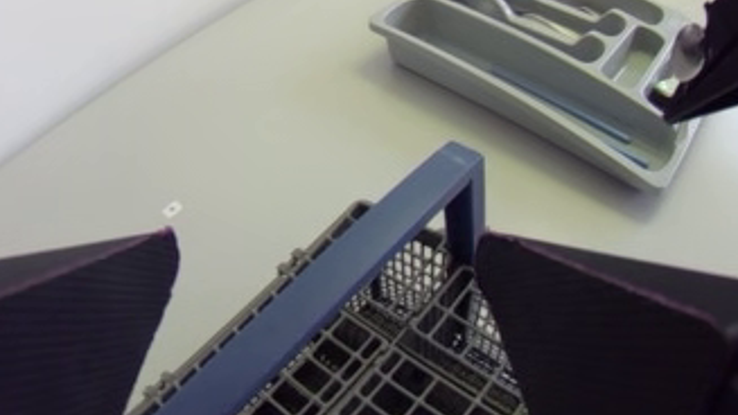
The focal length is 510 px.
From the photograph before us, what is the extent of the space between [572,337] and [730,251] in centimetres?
40.2

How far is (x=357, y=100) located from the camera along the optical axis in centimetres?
54.6

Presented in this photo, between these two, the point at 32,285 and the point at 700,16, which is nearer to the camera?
the point at 32,285

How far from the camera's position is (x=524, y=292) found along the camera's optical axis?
0.100 meters

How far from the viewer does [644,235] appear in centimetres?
39.6

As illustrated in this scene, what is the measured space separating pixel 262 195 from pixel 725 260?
0.428 meters

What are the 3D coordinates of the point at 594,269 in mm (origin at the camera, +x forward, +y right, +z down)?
(78, 37, 11)

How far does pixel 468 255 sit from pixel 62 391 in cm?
21.0

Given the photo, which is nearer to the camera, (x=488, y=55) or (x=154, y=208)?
(x=154, y=208)

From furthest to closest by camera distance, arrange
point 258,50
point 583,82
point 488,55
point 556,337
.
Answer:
point 258,50
point 488,55
point 583,82
point 556,337

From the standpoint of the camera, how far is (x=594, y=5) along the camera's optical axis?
59.5 cm

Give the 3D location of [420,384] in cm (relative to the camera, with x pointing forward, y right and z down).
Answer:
(23.6, 2.6, 8.6)

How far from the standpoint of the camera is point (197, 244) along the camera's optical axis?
1.462 ft

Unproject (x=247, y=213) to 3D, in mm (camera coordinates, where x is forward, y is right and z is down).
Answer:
(463, -112, 7)

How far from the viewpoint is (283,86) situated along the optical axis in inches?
22.66

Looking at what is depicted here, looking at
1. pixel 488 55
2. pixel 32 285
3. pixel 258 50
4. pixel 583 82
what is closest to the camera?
pixel 32 285

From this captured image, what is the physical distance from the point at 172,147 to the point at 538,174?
1.251 ft

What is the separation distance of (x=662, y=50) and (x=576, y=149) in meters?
0.181

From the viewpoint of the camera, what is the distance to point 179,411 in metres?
0.134

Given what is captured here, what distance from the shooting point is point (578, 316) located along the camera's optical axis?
81 millimetres

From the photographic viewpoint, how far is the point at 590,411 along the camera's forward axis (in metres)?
0.077

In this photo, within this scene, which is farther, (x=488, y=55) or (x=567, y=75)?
(x=488, y=55)

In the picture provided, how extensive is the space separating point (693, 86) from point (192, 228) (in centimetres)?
42.6
